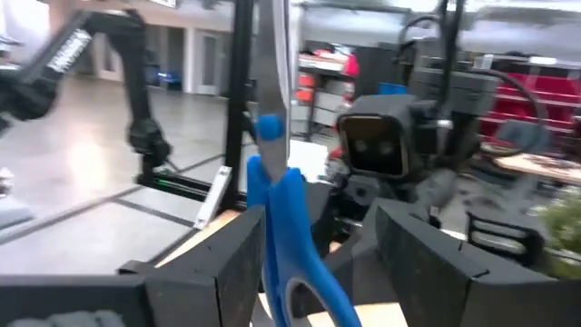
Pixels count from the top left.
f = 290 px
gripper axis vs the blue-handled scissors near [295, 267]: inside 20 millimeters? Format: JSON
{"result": false}
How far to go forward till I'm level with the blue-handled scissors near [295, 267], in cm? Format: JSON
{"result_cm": 0.6}
